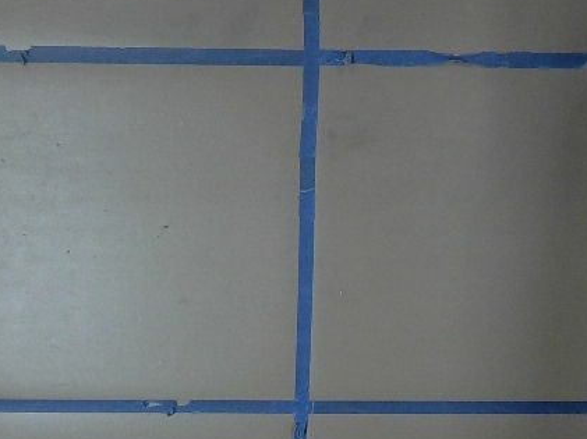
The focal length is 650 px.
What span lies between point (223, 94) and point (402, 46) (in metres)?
0.117

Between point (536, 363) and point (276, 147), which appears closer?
point (276, 147)

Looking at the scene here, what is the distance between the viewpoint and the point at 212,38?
16.16 inches

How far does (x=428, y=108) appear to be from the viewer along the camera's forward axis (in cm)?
42.3

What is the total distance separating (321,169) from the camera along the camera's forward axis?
1.407 feet

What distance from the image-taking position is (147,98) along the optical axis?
41.6 cm

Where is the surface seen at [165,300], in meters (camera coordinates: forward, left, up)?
(0.443, 0.088, -0.056)

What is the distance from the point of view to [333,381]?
45.9 cm

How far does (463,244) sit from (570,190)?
0.079 m

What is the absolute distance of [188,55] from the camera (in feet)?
1.352

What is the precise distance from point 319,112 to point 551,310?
21.2 cm

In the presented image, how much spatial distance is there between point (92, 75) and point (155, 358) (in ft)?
0.641

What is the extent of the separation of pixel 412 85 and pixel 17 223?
275 mm

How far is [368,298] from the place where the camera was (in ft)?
1.469

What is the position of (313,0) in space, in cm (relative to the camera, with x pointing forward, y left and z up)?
(40.8, -1.2, 13.6)

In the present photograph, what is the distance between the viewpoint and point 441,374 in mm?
461

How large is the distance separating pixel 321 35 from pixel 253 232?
0.134 metres

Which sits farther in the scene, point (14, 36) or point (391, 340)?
point (391, 340)

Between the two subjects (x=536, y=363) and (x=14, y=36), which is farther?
(x=536, y=363)

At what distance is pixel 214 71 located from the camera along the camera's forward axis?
415mm

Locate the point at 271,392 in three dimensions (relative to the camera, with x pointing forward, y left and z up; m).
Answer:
(0.459, 0.016, -0.123)
